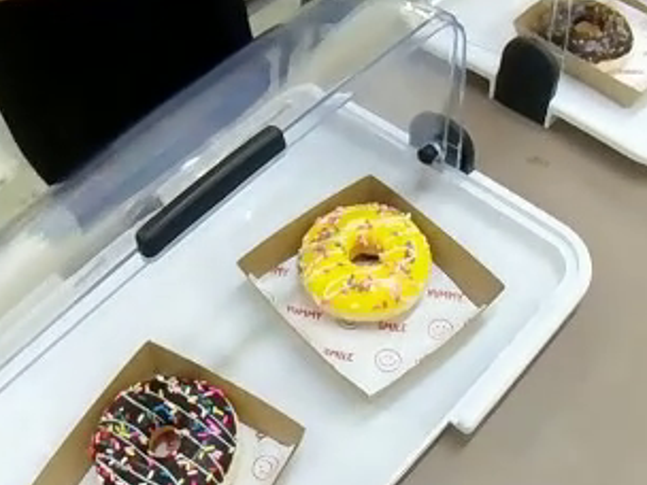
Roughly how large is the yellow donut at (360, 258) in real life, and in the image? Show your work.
Physical span ≈ 9.2 cm
Opposite edges: (299, 262), (430, 262)
Span in the image = 430 - 299 = 131 px
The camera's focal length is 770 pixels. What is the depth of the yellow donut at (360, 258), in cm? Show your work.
Depth = focal length · physical span / span in the image = 770 · 9.2 / 131 = 54.1 cm
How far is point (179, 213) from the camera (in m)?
0.358
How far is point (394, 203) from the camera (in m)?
0.569
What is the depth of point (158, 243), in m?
0.355
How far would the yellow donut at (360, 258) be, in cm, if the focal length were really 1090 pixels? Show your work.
Depth = focal length · physical span / span in the image = 1090 · 9.2 / 131 = 76.5 cm
